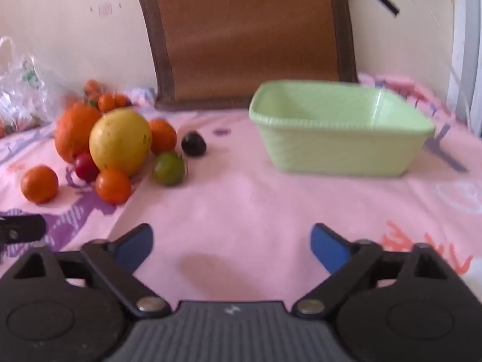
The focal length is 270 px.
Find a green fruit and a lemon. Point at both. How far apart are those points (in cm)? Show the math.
Green fruit: at (168, 169), depth ≈ 22.4 cm
Lemon: at (120, 138), depth ≈ 21.5 cm
Gap in the image plane ≈ 4.8 cm
Depth gap = 22.4 - 21.5 = 0.9 cm
Total distance = sqrt(gap in the image plane^2 + depth gap^2) = sqrt(4.8^2 + 0.9^2) = 4.9 cm
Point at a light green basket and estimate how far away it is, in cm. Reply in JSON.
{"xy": [315, 127], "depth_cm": 19.4}
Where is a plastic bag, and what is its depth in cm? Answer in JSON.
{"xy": [14, 101], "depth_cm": 43.7}
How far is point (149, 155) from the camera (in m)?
0.281
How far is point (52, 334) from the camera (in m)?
0.039
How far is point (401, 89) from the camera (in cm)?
43.3
